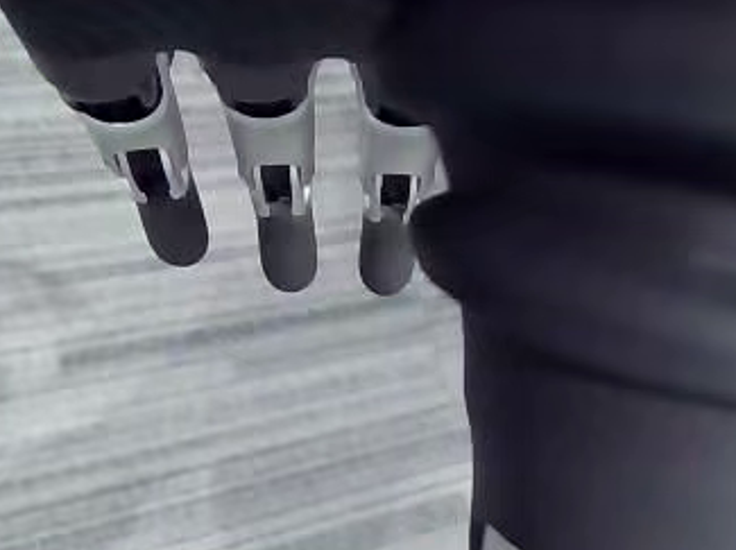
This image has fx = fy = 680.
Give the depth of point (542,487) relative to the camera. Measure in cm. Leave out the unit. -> 5.5
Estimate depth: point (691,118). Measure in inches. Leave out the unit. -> 1.7
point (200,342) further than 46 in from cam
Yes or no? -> No
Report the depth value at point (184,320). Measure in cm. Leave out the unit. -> 63.8
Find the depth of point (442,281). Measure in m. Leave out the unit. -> 0.057
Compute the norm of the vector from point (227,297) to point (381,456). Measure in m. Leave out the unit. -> 0.212
